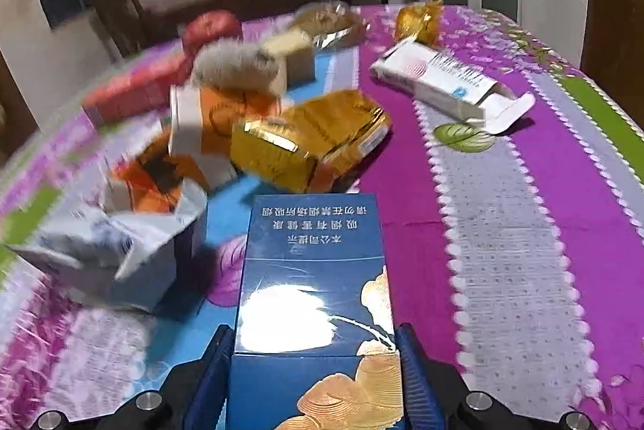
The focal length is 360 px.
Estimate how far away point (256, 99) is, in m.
0.224
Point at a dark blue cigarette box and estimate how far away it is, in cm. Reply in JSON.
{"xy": [315, 304], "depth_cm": 13.0}
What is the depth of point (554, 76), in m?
0.299
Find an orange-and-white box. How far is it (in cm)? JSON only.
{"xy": [205, 124], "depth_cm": 19.6}
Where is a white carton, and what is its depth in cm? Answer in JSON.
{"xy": [448, 83], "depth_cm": 25.4}
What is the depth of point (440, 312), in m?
0.149
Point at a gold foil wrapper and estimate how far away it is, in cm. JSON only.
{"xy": [315, 141], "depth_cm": 19.2}
